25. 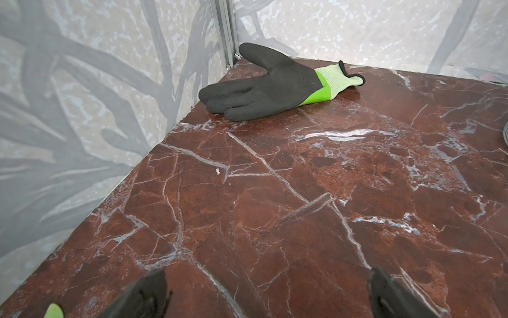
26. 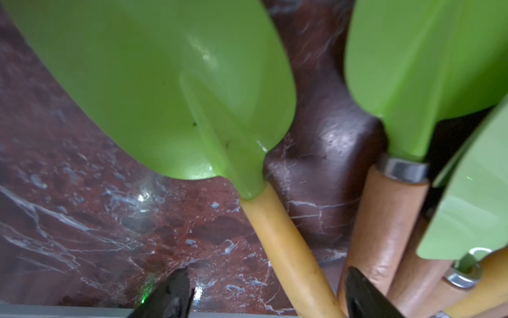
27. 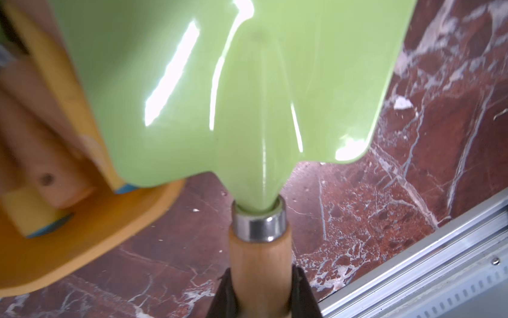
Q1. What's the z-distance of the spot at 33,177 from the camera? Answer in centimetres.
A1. 11.8

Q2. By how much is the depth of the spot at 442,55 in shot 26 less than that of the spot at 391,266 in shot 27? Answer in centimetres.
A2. 15.8

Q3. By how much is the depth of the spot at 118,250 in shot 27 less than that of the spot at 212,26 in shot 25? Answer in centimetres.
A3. 22.2

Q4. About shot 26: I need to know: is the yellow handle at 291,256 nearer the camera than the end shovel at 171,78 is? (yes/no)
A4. No.

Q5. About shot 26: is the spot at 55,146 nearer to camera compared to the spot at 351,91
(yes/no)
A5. No.

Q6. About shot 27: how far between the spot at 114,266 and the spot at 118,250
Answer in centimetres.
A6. 2.0

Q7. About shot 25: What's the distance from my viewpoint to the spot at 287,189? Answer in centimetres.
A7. 21.0

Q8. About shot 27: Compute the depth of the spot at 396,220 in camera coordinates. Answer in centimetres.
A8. 20.1

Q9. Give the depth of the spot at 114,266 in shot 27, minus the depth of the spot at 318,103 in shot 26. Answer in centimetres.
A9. 11.6

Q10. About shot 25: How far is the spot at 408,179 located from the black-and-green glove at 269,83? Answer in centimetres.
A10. 21.5

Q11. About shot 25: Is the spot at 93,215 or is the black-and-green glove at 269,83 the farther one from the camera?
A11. black-and-green glove at 269,83

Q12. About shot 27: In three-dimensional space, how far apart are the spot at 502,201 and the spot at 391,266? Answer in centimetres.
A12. 13.2

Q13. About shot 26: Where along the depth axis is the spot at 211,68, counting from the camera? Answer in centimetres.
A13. 7.4

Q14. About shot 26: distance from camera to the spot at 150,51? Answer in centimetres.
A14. 7.2

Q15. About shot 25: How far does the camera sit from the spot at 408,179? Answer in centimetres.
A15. 20.3

